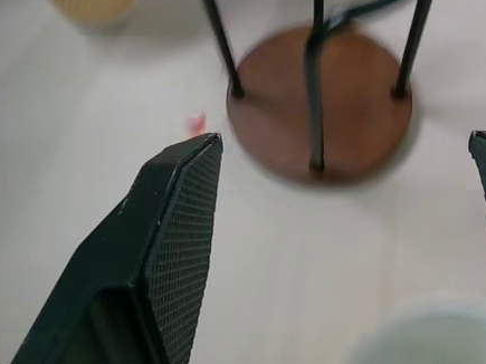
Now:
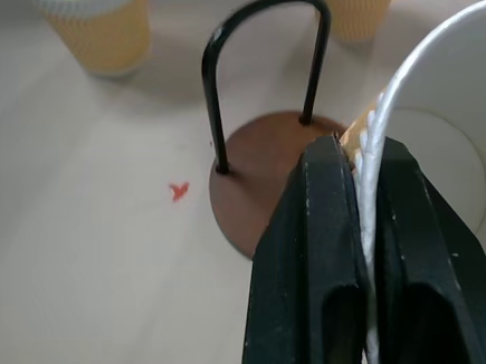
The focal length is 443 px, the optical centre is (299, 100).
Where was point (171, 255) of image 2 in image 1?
hidden
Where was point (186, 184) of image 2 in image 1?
[203, 115]
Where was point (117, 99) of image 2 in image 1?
[115, 48]
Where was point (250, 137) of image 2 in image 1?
[262, 58]
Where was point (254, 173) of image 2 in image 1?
[272, 92]
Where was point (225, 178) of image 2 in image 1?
[242, 102]
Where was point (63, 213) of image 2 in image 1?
[79, 169]
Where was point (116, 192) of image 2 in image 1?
[131, 139]
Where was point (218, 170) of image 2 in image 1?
[234, 95]
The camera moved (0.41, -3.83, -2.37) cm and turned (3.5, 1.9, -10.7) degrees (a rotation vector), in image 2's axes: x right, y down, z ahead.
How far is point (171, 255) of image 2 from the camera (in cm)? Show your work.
In image 1: hidden, so can't triangulate
Depth by eye ≈ 25.3 cm
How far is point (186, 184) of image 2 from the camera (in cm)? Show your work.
In image 1: (203, 115)
Lens distortion: small
Without the rotation = (203, 115) rotated by (-3.5, -1.9, 10.7) degrees = (184, 123)
Shift in y = 123 - 184 = -61 px
Pixels from centre = 123 - 100 = 23 px
Depth = (focal length × move down - pixels from centre × move ahead) / shift = (443 × (-3.83) - 23 × (-2.37)) / (-61) = (-1696.69 - (-54.51)) / (-61) = -1642.18 / (-61) = 26.9 cm
